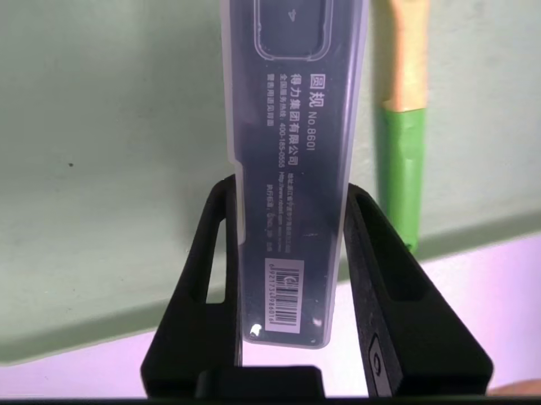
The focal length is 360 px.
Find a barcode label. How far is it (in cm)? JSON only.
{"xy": [284, 270], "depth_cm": 14.3}
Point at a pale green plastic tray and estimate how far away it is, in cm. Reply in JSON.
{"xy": [63, 159], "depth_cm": 15.0}
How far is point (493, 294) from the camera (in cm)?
22.1
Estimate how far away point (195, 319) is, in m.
0.09
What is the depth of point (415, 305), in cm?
8.7
